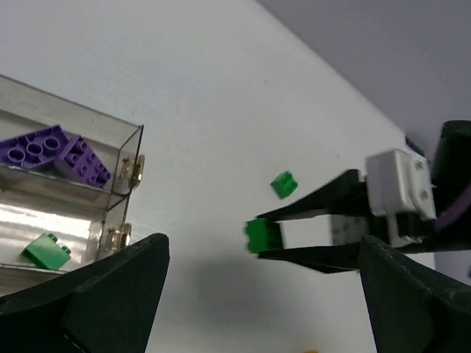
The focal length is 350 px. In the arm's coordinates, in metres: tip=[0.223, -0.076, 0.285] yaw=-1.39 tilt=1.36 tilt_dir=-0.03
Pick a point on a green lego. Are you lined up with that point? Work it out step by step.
Green lego: pixel (44, 252)
Where the gripper would land if it went straight down: (77, 297)
Offset right in the picture ≈ -0.043 m
Offset up in the picture ≈ 0.032 m
Picture right, in the arm's axes = (cos(yaw), sin(yaw)) = (cos(-1.39), sin(-1.39)) = (0.180, -0.984)
Picture up, in the arm's axes = (-sin(yaw), cos(yaw)) = (0.984, 0.180)
Move = offset right · picture right + offset up · picture up = -0.043 · (0.180, -0.984) + 0.032 · (0.984, 0.180) = (0.024, 0.048) m
New position = tip + move = (0.223, -0.076) + (0.024, 0.048) = (0.247, -0.028) m
Length of the move = √(0.024² + 0.048²) = 0.054 m
Lined up (within 0.02 m)? 0.054 ≥ 0.02, so no
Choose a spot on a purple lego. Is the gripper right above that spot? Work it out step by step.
Purple lego: pixel (76, 161)
Where the gripper would land if it went straight down: (77, 297)
Offset right in the picture ≈ -0.038 m
Offset up in the picture ≈ 0.120 m
Picture right, in the arm's axes = (cos(yaw), sin(yaw)) = (cos(-1.39), sin(-1.39)) = (0.180, -0.984)
Picture up, in the arm's axes = (-sin(yaw), cos(yaw)) = (0.984, 0.180)
Move = offset right · picture right + offset up · picture up = -0.038 · (0.180, -0.984) + 0.120 · (0.984, 0.180) = (0.111, 0.059) m
New position = tip + move = (0.223, -0.076) + (0.111, 0.059) = (0.334, -0.017) m
Length of the move = √(0.111² + 0.059²) = 0.126 m
Lined up (within 0.02 m)? 0.126 ≥ 0.02, so no
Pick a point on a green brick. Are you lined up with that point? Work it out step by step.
Green brick: pixel (284, 184)
Where the gripper would land if it went straight down: (77, 297)
Offset right in the picture ≈ 0.252 m
Offset up in the picture ≈ 0.194 m
Picture right, in the arm's axes = (cos(yaw), sin(yaw)) = (cos(-1.39), sin(-1.39)) = (0.180, -0.984)
Picture up, in the arm's axes = (-sin(yaw), cos(yaw)) = (0.984, 0.180)
Move = offset right · picture right + offset up · picture up = 0.252 · (0.180, -0.984) + 0.194 · (0.984, 0.180) = (0.236, -0.213) m
New position = tip + move = (0.223, -0.076) + (0.236, -0.213) = (0.459, -0.289) m
Length of the move = √(0.236² + (-0.213)²) = 0.318 m
Lined up (within 0.02 m)? 0.318 ≥ 0.02, so no
